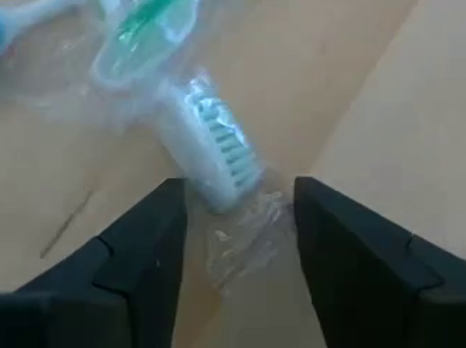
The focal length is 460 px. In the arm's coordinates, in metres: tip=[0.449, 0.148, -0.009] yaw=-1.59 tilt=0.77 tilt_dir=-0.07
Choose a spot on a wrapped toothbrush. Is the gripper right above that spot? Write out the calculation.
Wrapped toothbrush: at (201, 135)
Spot straight below the gripper: (243, 190)
Offset right in the image: about -0.011 m
Offset up in the image: about 0.012 m
Image right, in the arm's axes = (cos(yaw), sin(yaw)) = (cos(-1.59), sin(-1.59)) = (-0.019, -1.000)
Image up, in the arm's axes = (-sin(yaw), cos(yaw)) = (1.000, -0.019)
Move = offset right * image right + offset up * image up = -0.011 * (-0.019, -1.000) + 0.012 * (1.000, -0.019) = (0.012, 0.011) m
Target = tip + move = (0.449, 0.148) + (0.012, 0.011) = (0.461, 0.159) m
Length of the move = sqrt(0.012^2 + 0.011^2) = 0.016 m
Lined up (within 0.02 m)? 0.016 < 0.02, so yes
